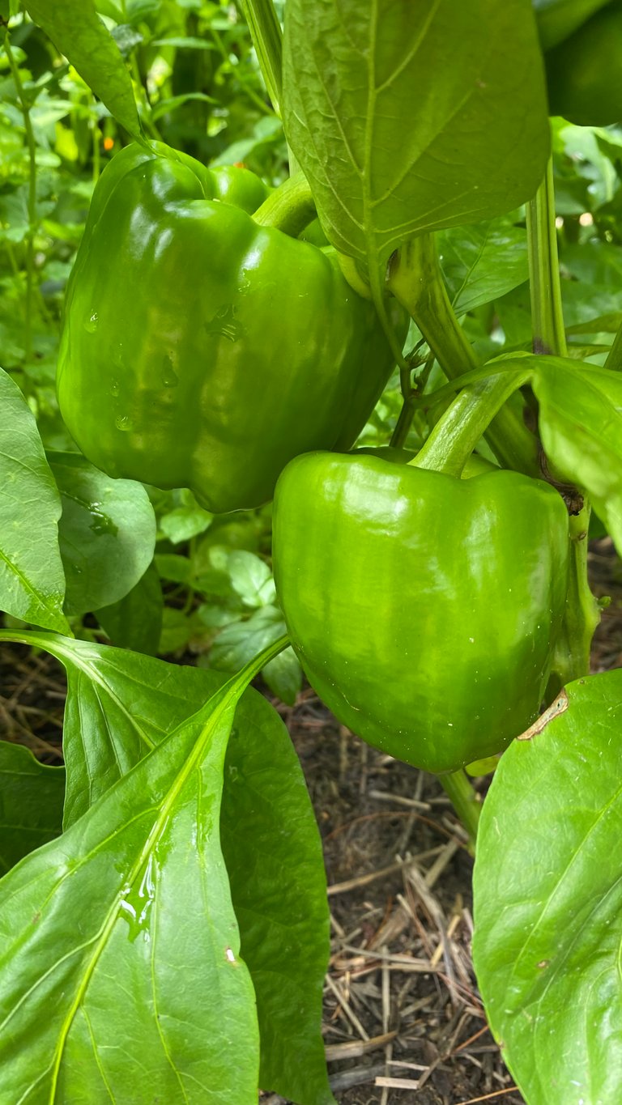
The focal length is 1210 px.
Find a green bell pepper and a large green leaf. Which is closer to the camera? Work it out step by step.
Green bell pepper: at (210, 335), depth ≈ 30.0 cm
Large green leaf: at (115, 711), depth ≈ 33.5 cm
Depths: 30.0 < 33.5
Closer to the camera: green bell pepper
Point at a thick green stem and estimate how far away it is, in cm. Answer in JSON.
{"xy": [554, 346], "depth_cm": 31.2}
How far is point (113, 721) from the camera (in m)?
0.335
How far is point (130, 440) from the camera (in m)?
0.318
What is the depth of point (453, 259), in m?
0.350
